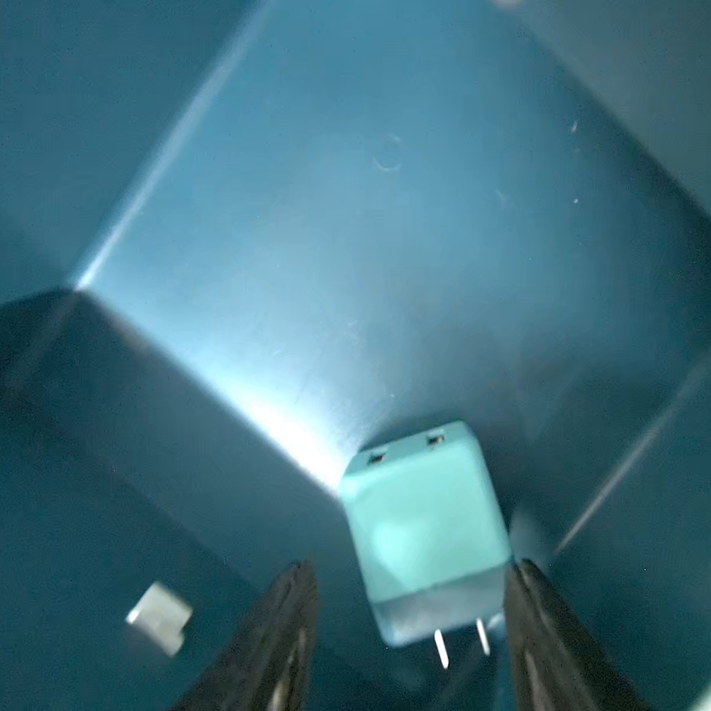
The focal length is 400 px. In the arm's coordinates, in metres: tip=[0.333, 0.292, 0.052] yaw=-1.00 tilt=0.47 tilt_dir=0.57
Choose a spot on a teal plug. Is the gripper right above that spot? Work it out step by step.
Teal plug: pixel (425, 535)
Spot straight below the gripper: (411, 558)
Error right in the picture: about 0.004 m
Error up in the picture: about 0.006 m
Picture right, in the arm's axes = (cos(yaw), sin(yaw)) = (cos(-1.00), sin(-1.00)) = (0.540, -0.841)
Picture up, in the arm's axes = (-sin(yaw), cos(yaw)) = (0.841, 0.540)
Move = error right * picture right + error up * picture up = 0.004 * (0.540, -0.841) + 0.006 * (0.841, 0.540) = (0.007, 0.000) m
Target = tip + move = (0.333, 0.292) + (0.007, 0.000) = (0.340, 0.292) m
Distance to move = sqrt(0.007^2 + 0.000^2) = 0.007 m
Lined up (within 0.02 m)? 0.007 < 0.02, so yes
